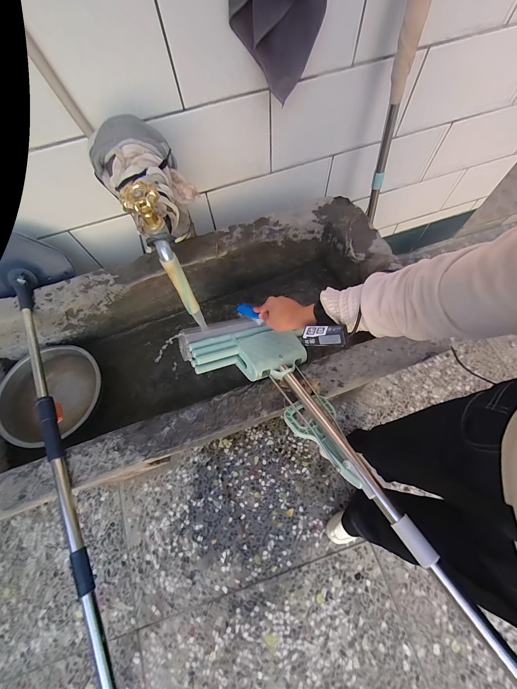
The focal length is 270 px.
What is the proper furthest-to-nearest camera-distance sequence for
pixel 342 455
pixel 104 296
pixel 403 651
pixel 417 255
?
1. pixel 417 255
2. pixel 403 651
3. pixel 104 296
4. pixel 342 455

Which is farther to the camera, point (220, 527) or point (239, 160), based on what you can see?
point (220, 527)

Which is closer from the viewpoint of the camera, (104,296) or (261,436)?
(104,296)

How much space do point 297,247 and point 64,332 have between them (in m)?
0.666

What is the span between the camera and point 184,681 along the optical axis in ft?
2.973

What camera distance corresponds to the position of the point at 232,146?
0.693 meters

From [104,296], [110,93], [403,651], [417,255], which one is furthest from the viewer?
[417,255]

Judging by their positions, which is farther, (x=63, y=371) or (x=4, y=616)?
(x=4, y=616)

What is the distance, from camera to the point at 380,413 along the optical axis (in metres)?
1.197

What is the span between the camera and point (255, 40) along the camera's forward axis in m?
0.493

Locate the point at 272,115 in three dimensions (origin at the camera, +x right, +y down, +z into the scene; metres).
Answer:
(0.033, -0.538, 0.645)

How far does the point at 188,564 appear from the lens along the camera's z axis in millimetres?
1033

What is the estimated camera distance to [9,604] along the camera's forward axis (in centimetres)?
100.7

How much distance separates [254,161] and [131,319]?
553mm

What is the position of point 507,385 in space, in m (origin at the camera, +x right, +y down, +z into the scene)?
(0.337, 0.055, 0.372)

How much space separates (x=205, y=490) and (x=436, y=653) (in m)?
0.928

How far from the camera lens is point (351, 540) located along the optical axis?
1005 millimetres

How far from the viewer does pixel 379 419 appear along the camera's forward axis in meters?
1.188

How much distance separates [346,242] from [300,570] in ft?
3.736

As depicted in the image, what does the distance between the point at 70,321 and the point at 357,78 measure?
902 mm

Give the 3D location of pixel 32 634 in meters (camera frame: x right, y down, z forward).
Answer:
(-0.803, 1.031, 0.977)

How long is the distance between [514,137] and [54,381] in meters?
1.704

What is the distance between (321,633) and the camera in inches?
37.09
